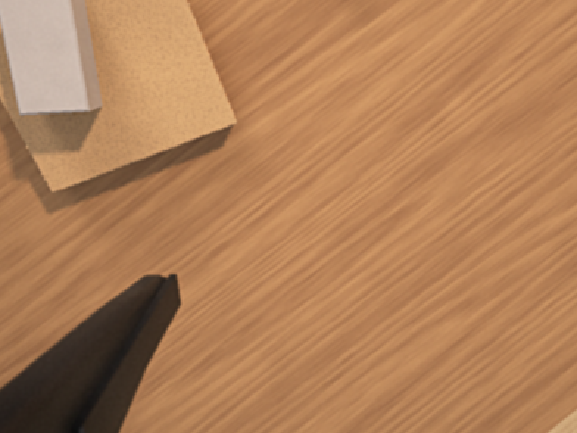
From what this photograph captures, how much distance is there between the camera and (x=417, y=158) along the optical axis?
1.298 feet

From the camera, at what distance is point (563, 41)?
38.3 centimetres

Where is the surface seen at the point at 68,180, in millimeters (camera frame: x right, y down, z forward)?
(-134, -22, 346)

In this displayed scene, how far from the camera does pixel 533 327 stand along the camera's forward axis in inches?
17.76

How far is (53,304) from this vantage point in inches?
15.54

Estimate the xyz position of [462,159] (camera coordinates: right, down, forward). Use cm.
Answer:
(13.4, -4.3, 40.0)

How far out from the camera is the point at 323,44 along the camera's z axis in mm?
365

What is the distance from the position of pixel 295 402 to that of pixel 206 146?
0.718ft

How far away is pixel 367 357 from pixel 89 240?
23.0cm

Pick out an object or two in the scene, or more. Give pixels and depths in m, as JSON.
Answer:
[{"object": "box", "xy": [124, 3], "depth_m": 0.321}, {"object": "block", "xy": [49, 50], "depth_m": 0.292}]

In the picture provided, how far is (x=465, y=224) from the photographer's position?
0.416m

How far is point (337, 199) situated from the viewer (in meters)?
0.397

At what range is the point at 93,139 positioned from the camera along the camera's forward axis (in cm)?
34.1
